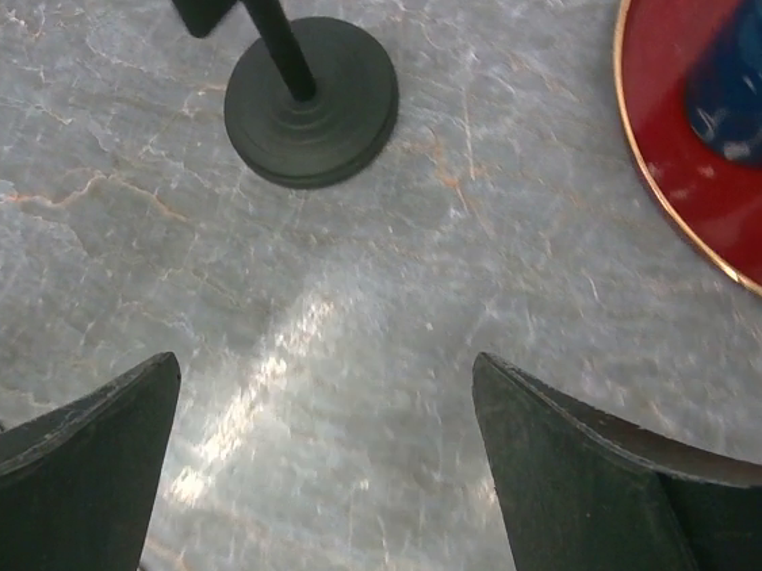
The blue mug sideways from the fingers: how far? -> 19.1 cm to the right
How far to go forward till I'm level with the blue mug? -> ~15.5 cm
